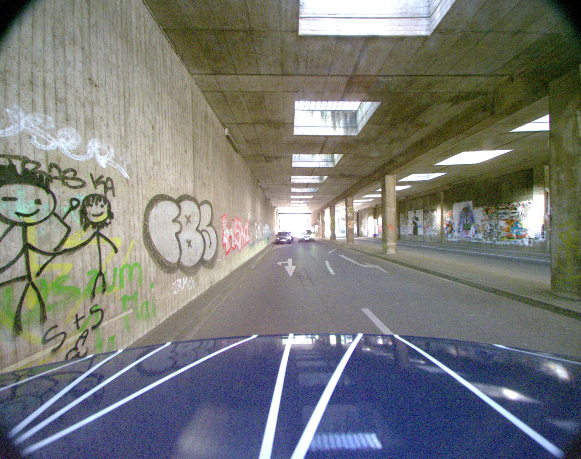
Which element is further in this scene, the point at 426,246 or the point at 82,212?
the point at 426,246

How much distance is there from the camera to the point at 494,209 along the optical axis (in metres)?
13.3

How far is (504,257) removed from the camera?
1046 centimetres

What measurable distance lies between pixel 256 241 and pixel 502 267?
38.1 feet

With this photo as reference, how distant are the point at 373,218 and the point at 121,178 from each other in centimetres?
3289

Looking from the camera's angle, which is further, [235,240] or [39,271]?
[235,240]

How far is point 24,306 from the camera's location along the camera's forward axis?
1.64m

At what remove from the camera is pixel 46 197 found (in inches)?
70.7

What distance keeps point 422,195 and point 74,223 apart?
2378 centimetres

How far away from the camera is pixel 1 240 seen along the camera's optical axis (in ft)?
4.91

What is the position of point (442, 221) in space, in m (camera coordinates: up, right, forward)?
(0.93, 13.04, 17.62)

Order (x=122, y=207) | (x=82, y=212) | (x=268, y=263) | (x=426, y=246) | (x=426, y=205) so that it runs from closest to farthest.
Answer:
1. (x=82, y=212)
2. (x=122, y=207)
3. (x=268, y=263)
4. (x=426, y=246)
5. (x=426, y=205)

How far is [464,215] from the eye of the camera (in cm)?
1554

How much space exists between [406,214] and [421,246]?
24.4 feet

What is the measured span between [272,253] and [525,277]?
11.9 m

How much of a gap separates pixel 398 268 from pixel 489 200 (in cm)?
1109

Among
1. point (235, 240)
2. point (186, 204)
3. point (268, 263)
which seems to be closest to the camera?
point (186, 204)

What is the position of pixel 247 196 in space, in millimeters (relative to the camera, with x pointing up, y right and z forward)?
(1821, -2286, 10597)

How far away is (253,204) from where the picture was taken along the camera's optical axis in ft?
40.7

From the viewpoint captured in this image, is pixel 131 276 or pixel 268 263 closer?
pixel 131 276

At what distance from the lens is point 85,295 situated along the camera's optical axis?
2117 millimetres

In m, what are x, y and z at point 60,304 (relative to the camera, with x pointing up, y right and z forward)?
(-0.67, -2.14, 1.89)

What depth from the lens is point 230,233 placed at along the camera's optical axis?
7248 millimetres
